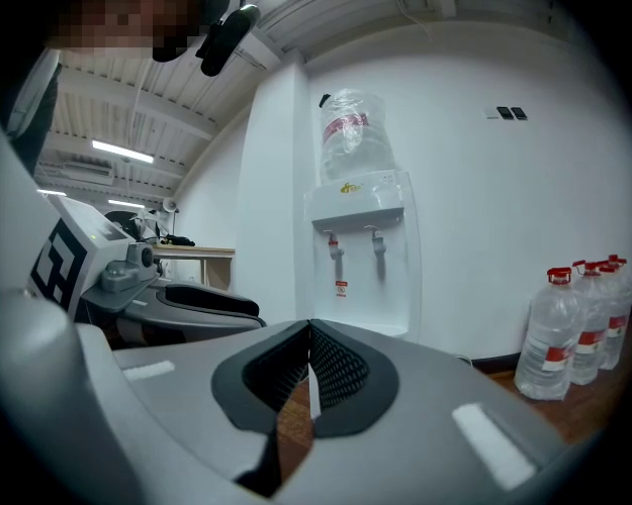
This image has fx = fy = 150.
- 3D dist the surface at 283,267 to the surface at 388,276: 487 mm.
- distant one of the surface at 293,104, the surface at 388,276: The surface at 293,104.
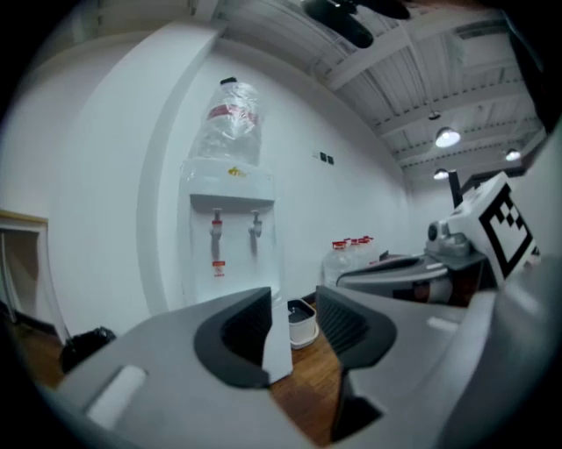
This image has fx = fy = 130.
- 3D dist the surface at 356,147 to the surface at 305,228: 1771 mm.
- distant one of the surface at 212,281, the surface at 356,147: The surface at 356,147.
